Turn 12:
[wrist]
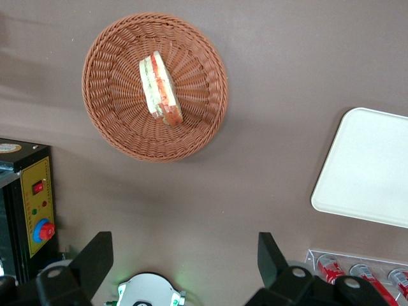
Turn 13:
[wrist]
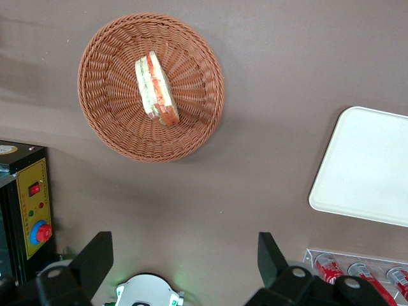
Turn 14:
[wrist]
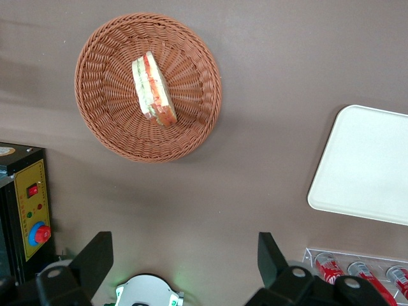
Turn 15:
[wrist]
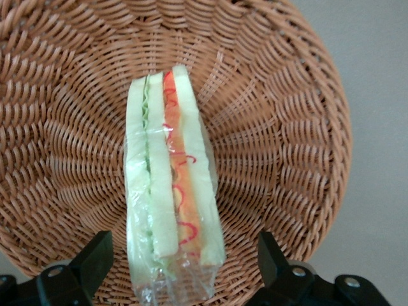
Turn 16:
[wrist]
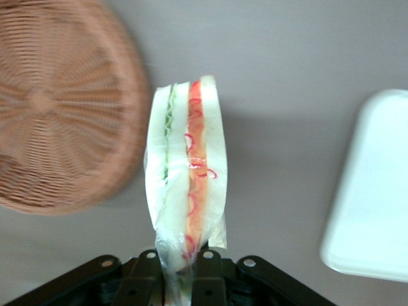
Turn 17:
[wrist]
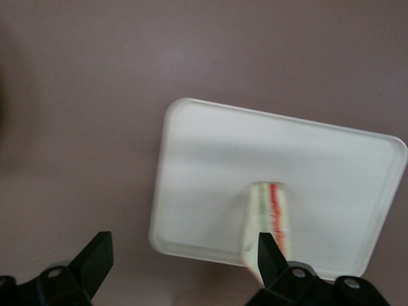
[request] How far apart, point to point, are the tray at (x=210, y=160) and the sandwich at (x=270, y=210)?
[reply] roughly 5.2 inches
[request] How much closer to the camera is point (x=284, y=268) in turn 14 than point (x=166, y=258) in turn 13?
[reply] 23.3 inches
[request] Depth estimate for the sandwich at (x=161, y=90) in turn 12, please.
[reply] roughly 17.4 inches
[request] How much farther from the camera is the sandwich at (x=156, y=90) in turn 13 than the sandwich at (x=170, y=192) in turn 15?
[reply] 12.1 inches
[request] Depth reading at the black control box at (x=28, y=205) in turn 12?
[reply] roughly 21.5 inches
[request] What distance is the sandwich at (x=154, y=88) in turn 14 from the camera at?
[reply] roughly 17.4 inches
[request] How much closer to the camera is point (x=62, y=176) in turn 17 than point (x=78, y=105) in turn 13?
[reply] 6.1 inches
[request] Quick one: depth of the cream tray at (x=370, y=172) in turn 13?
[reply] roughly 23.1 inches
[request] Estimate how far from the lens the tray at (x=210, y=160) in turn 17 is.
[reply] roughly 15.5 inches
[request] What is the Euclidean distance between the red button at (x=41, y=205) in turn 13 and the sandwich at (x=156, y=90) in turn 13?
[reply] roughly 16.9 inches
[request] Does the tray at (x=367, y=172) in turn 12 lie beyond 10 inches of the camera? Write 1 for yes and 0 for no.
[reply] 1
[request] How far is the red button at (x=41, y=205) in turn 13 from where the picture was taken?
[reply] roughly 23.8 inches
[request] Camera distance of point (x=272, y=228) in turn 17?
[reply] roughly 16.0 inches
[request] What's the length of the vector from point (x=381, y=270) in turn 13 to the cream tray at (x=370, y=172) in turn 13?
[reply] roughly 11.9 inches
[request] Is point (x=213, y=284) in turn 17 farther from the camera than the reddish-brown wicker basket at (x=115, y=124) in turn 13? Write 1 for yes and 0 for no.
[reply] 0
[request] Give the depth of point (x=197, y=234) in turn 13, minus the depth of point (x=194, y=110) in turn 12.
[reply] 5.0 inches
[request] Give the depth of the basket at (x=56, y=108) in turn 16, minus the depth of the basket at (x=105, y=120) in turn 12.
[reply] -8.3 inches
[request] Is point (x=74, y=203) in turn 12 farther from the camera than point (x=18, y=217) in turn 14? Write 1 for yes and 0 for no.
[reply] 1
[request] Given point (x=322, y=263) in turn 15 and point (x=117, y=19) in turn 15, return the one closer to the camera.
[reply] point (x=117, y=19) in turn 15
